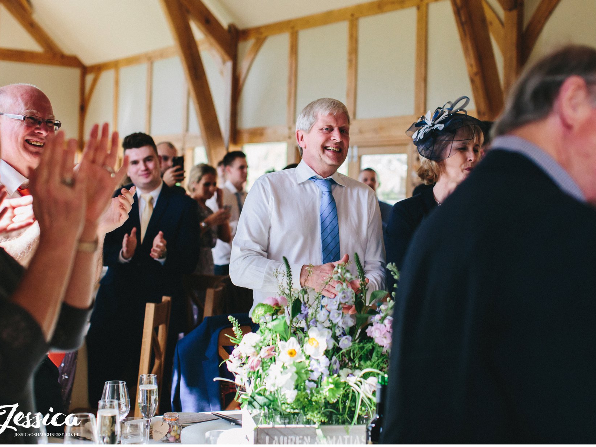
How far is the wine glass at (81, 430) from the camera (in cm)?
137.8
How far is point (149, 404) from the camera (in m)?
1.789
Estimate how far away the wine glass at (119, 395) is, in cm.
168.7
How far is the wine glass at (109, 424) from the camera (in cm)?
140.5
